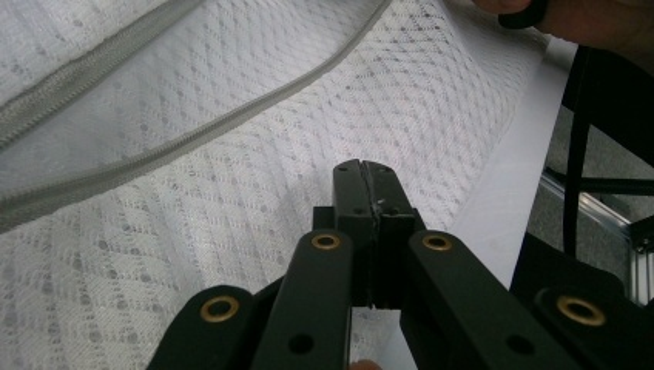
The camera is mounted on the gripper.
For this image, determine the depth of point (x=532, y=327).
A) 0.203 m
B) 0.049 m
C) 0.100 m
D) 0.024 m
B) 0.049 m

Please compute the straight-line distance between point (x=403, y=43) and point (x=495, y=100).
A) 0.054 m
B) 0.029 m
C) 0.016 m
A) 0.054 m

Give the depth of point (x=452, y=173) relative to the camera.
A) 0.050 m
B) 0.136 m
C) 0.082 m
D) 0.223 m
B) 0.136 m

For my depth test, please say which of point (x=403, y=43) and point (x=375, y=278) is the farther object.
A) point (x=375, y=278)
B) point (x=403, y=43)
B) point (x=403, y=43)

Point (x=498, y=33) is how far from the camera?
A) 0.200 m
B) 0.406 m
A) 0.200 m

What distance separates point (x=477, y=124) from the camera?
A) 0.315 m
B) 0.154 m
B) 0.154 m

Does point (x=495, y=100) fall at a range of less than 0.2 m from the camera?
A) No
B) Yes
B) Yes

